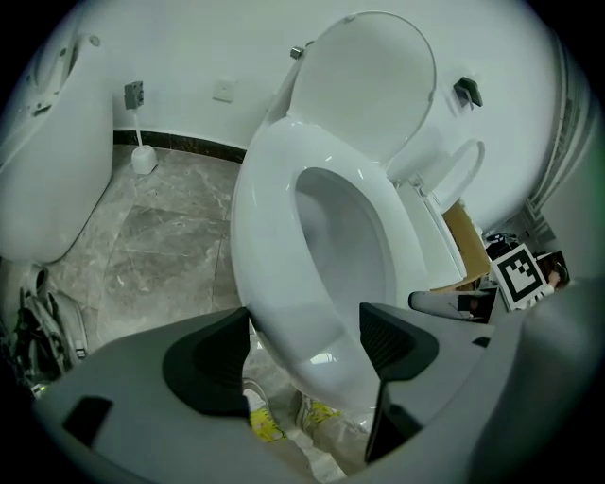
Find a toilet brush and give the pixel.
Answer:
[142,156]

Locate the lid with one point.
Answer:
(369, 85)

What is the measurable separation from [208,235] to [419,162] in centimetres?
121.1

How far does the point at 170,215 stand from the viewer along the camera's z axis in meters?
0.41

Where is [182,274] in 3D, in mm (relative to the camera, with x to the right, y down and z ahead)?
(-380, 110, 366)

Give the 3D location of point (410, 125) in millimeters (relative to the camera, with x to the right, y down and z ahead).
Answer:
(292, -315, 275)

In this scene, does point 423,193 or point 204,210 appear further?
point 423,193

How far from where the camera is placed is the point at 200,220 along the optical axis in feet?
1.53

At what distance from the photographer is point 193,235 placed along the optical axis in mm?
432

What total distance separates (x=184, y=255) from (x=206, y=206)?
0.709ft

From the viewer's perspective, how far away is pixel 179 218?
428mm

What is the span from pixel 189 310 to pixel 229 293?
0.438 ft

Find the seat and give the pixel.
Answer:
(274, 217)

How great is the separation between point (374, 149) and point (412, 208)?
0.57m

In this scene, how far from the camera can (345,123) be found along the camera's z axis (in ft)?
0.93

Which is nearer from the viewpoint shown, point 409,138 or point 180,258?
point 409,138

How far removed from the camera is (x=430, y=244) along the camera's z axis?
0.59 metres

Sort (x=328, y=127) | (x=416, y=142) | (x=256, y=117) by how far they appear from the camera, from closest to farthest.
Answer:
(x=328, y=127), (x=256, y=117), (x=416, y=142)

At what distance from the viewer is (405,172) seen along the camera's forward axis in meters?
0.78

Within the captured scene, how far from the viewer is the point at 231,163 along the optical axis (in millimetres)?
665
